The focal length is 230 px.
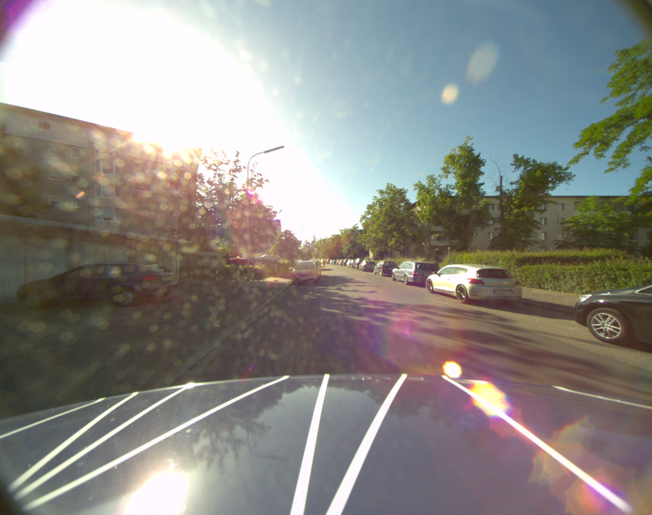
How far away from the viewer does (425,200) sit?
1345 inches

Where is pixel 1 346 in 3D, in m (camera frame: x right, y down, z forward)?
(-6.21, 1.64, 4.36)

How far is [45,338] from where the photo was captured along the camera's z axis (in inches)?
187

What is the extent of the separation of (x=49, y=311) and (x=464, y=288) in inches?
532

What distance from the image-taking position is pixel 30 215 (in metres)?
20.2

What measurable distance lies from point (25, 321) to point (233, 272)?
11154mm

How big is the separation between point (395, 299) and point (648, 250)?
41264mm

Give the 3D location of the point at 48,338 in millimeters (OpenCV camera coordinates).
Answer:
(-5819, 1633, 4783)

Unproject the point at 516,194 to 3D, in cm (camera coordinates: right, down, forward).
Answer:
(2320, -812, 2814)

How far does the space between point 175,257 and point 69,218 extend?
19763mm

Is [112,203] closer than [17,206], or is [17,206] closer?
[17,206]

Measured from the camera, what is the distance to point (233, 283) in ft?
48.7

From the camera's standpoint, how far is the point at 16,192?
18.8 meters

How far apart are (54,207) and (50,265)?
20.8 meters

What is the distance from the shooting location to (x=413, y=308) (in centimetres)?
765

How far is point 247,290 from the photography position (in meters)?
11.8

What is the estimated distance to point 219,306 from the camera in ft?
26.2

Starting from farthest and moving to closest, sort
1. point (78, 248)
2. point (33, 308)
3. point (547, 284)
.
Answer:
point (547, 284)
point (78, 248)
point (33, 308)

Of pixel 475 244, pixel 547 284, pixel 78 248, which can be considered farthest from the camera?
pixel 475 244

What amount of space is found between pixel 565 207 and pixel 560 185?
25.5 m

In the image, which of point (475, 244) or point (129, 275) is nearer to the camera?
point (129, 275)

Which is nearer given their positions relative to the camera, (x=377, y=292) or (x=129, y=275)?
(x=129, y=275)

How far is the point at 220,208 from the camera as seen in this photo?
1926cm
